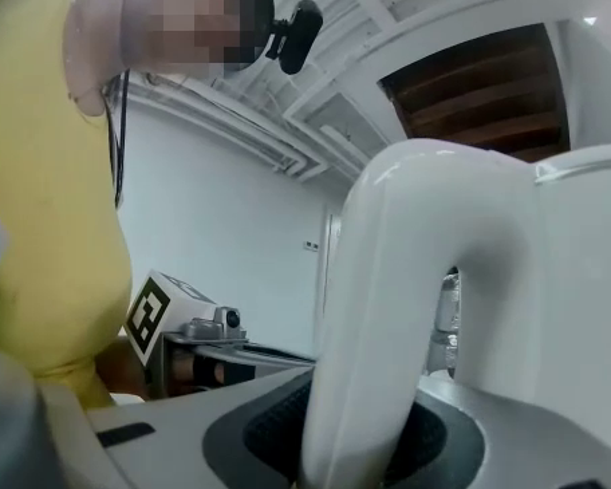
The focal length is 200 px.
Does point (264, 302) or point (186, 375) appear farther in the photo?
point (264, 302)

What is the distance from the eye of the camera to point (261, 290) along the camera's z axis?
201.9 cm

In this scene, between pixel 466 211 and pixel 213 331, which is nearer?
pixel 466 211

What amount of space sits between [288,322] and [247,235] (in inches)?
39.60

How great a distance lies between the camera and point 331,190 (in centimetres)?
285.2

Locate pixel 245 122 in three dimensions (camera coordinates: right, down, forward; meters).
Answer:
(-0.590, -1.159, 1.847)

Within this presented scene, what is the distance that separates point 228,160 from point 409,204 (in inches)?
92.27

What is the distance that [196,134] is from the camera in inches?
75.08

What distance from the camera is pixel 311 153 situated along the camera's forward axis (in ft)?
6.79

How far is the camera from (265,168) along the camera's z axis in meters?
2.31

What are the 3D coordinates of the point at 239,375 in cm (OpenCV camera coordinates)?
(-5.1, 9.1, 12.6)

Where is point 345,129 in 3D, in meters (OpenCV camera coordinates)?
(0.371, -1.213, 1.994)

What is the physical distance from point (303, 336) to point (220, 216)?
5.050ft

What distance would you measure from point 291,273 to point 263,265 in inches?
13.47

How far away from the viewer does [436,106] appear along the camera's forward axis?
127.8 cm

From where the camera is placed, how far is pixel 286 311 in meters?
2.12

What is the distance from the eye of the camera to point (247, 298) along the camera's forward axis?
191.6cm

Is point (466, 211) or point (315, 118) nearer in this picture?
point (466, 211)

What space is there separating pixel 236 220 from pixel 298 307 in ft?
3.69

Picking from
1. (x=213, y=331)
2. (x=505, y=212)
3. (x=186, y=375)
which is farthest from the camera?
(x=213, y=331)

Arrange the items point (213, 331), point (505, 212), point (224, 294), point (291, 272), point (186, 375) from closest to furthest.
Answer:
point (505, 212) → point (186, 375) → point (213, 331) → point (224, 294) → point (291, 272)

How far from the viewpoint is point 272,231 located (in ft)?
7.28

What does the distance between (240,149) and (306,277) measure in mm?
1605
